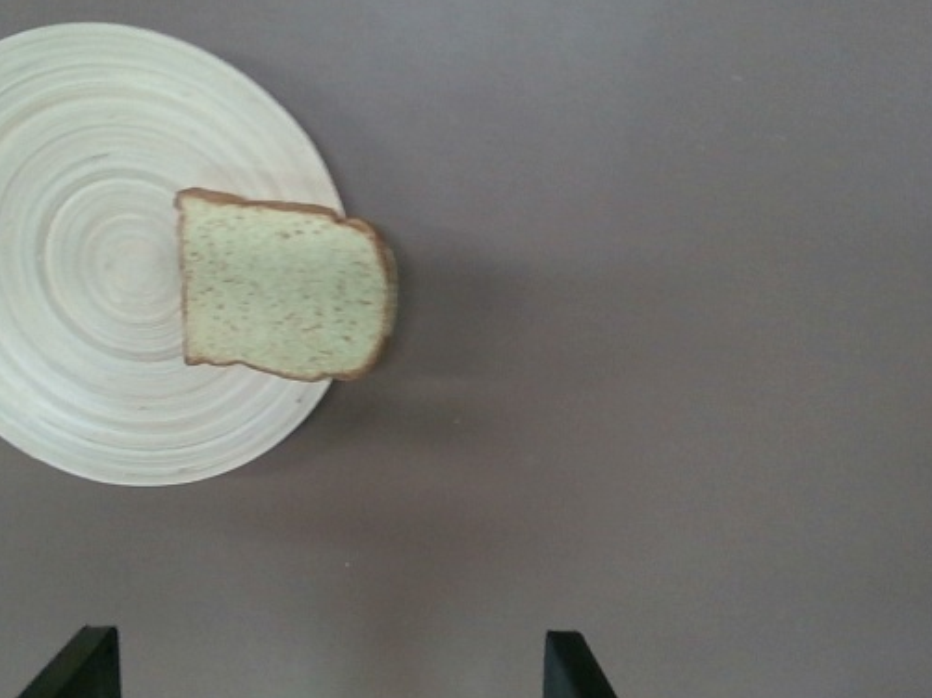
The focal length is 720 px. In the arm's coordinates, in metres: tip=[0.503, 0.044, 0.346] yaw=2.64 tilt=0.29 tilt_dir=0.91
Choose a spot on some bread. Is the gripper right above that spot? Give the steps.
Bread: pixel (286, 281)
Where the gripper would land: (383, 298)
Offset right in the image ≈ -0.061 m
Offset up in the image ≈ 0.007 m
Image right, in the arm's axes = (cos(yaw), sin(yaw)) = (cos(2.64), sin(2.64)) = (-0.877, 0.481)
Image up, in the arm's axes = (-sin(yaw), cos(yaw)) = (-0.481, -0.877)
Move = offset right * image right + offset up * image up = -0.061 * (-0.877, 0.481) + 0.007 * (-0.481, -0.877) = (0.050, -0.035) m
Target = tip + move = (0.503, 0.044) + (0.050, -0.035) = (0.553, 0.009) m
Length of the move = sqrt(0.050^2 + (-0.035)^2) = 0.061 m
Lined up (within 0.02 m)? 0.061 >= 0.02, so no
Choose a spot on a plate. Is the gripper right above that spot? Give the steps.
Plate: pixel (43, 160)
Where the gripper would land: (383, 298)
Offset right in the image ≈ -0.220 m
Offset up in the image ≈ 0.079 m
Image right, in the arm's axes = (cos(yaw), sin(yaw)) = (cos(2.64), sin(2.64)) = (-0.877, 0.481)
Image up, in the arm's axes = (-sin(yaw), cos(yaw)) = (-0.481, -0.877)
Move = offset right * image right + offset up * image up = -0.220 * (-0.877, 0.481) + 0.079 * (-0.481, -0.877) = (0.155, -0.175) m
Target = tip + move = (0.503, 0.044) + (0.155, -0.175) = (0.658, -0.131) m
Length of the move = sqrt(0.155^2 + (-0.175)^2) = 0.234 m
Lined up (within 0.02 m)? 0.234 >= 0.02, so no
